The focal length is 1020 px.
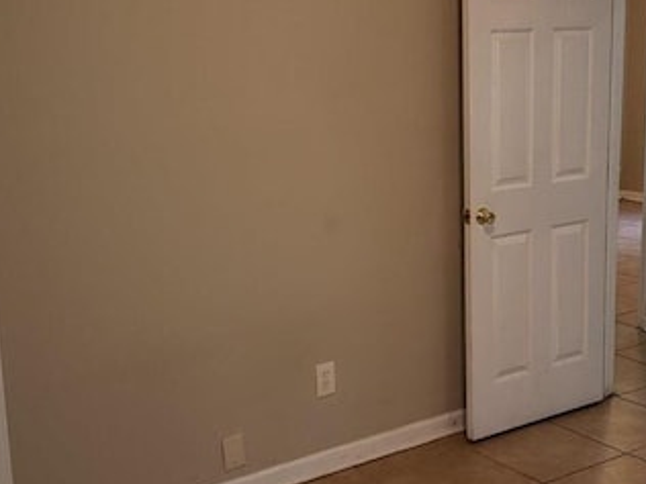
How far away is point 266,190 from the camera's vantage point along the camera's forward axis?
127 inches

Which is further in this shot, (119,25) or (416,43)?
(416,43)

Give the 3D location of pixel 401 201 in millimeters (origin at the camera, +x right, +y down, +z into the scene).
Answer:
(273, -142, 3530)

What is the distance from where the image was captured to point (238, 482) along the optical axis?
3.34 m

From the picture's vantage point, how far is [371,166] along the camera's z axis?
3431mm

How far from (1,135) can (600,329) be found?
7.76 ft

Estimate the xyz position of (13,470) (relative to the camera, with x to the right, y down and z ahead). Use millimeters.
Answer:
(-856, 637, 2949)

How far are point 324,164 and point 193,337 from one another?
690mm

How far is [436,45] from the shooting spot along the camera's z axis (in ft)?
11.5

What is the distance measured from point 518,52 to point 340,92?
2.23ft

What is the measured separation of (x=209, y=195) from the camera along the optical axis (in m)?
3.11

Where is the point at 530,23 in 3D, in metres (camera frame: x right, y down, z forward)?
(0.72, -0.76, 3.51)

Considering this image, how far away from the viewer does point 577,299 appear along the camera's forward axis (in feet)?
12.7

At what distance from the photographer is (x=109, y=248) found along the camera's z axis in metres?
2.98

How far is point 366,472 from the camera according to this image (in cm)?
352

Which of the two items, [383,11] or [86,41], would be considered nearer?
[86,41]

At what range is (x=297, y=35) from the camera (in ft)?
10.4

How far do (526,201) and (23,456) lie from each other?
1.86 meters

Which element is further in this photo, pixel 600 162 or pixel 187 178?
pixel 600 162

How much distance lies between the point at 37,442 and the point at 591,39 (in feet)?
7.59

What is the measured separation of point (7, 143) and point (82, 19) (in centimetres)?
39
